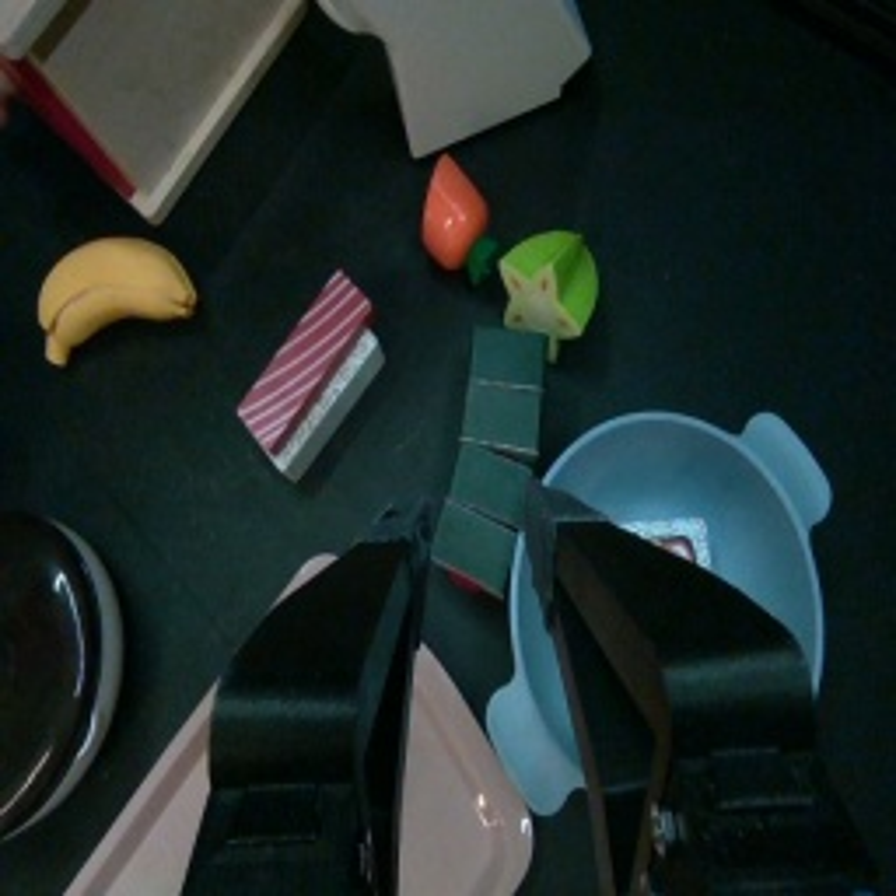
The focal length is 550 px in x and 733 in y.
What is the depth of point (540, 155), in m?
0.331
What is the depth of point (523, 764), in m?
0.212
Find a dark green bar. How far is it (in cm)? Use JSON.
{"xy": [498, 432], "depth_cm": 25.7}
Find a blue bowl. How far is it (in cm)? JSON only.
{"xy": [757, 561], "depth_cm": 23.9}
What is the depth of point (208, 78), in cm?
33.2
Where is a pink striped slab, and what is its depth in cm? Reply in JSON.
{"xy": [313, 369], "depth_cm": 28.2}
